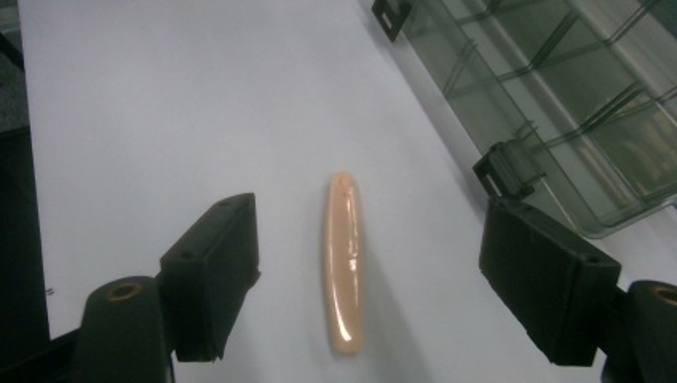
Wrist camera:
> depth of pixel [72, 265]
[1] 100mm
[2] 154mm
2
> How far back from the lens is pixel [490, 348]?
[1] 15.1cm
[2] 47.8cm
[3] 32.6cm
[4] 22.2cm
1
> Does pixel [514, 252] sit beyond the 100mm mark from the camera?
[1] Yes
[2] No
2
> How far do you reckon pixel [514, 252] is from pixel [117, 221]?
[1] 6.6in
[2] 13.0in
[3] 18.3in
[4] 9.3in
1
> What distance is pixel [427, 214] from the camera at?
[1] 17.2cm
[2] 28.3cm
1
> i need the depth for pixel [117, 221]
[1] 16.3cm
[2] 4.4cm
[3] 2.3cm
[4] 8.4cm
1
